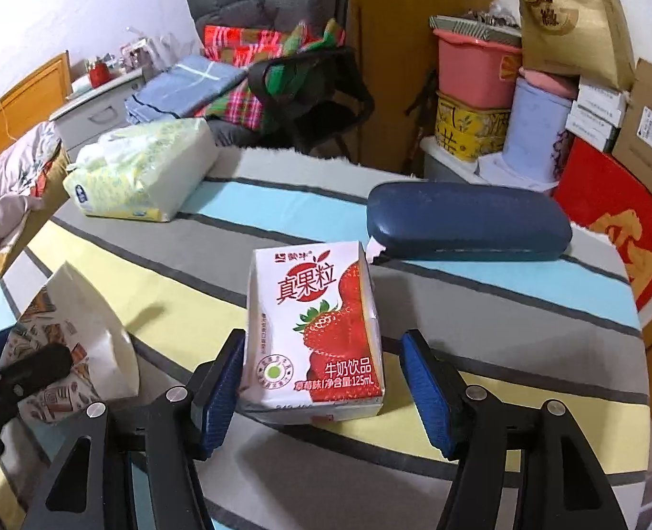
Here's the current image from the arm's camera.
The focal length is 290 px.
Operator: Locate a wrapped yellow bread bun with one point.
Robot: The camera can't see the wrapped yellow bread bun from here.
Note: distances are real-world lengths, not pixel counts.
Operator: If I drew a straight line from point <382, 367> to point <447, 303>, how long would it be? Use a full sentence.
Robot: From point <382, 367> to point <447, 303> it is 7.6 cm.
